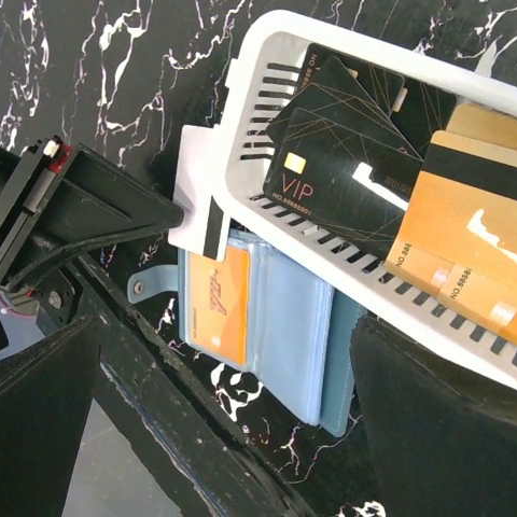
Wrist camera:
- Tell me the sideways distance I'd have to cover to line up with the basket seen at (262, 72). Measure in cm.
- 2.0cm to the right
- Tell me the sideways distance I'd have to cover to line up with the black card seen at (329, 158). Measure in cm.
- 5.5cm to the right
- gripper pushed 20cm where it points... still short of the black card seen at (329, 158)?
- no
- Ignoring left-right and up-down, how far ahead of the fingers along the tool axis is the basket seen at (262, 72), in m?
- 0.149m
